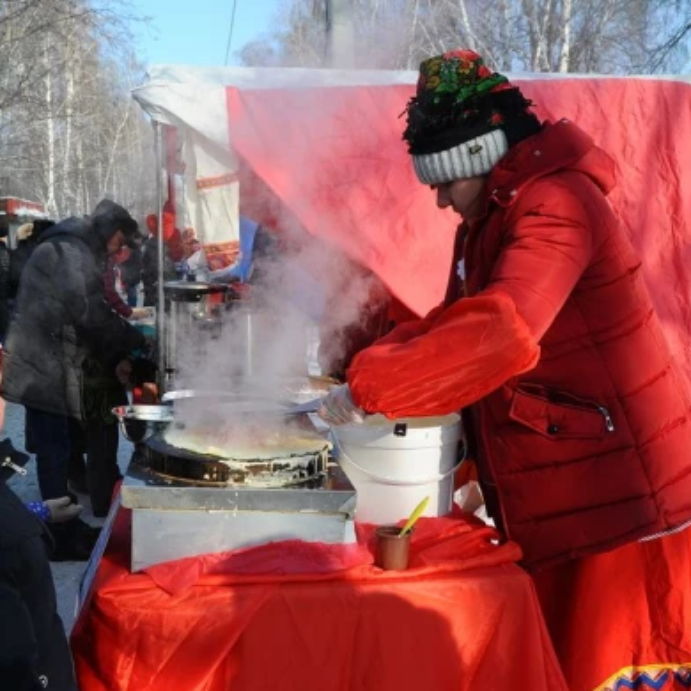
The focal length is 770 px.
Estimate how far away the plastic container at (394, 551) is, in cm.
187.4
